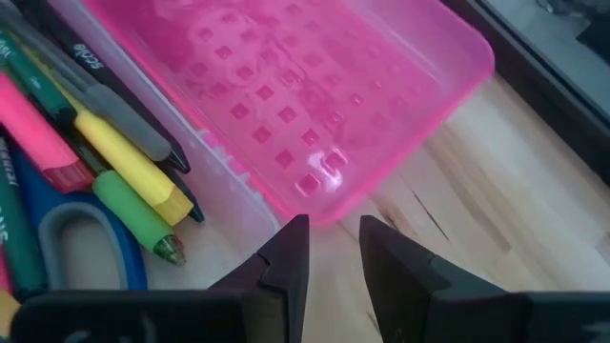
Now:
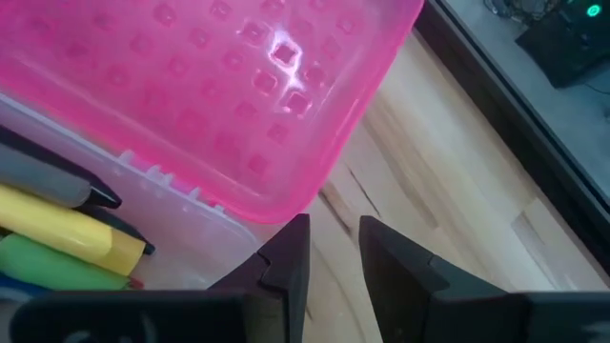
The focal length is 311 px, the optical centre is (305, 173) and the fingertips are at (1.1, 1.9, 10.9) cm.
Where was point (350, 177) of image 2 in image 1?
[415, 201]
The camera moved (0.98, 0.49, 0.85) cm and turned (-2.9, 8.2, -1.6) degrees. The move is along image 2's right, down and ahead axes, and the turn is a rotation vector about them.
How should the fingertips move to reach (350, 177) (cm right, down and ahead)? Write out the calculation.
In image 1: (415, 201)
Lens distortion: small
Without the rotation = (415, 201) rotated by (2.9, -8.2, 1.6) degrees = (366, 187)
Parallax in x = 366 - 350 = 16 px
Pixels from centre = 366 - 305 = 61 px
Depth = (focal length * move right - pixels from centre * move ahead) / parallax = (311 * 0.98 - 61 * 0.85) / 16 = (304.78 - 51.85) / 16 = 252.93 / 16 = 15.8 cm
Right of the camera = (x - centre x) * depth / focal length = (350 - 305) * 15.8 / 311 = 2.3 cm
Down from the camera = (y - centre y) * depth / focal length = (177 - 173) * 15.8 / 311 = 0.2 cm
Offset = (right, down, depth) - fingertips = (2.3, 0.2, 15.8) - (1.1, 1.9, 10.9) = (1.2, -1.7, 4.9) cm
Between the fingers? no
